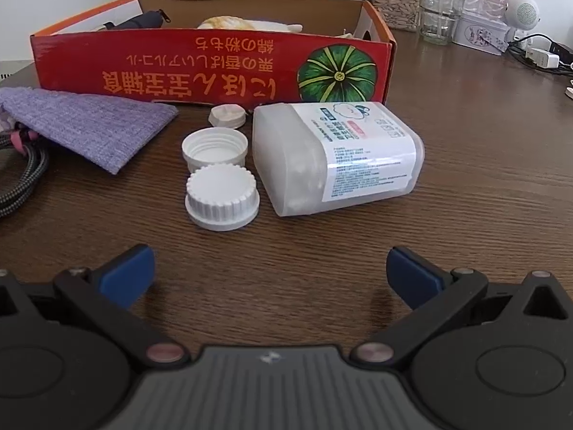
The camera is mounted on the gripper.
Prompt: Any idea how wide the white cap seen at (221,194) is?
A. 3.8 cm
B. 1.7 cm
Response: A

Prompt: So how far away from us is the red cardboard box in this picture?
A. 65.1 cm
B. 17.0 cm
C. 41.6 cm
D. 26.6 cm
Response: D

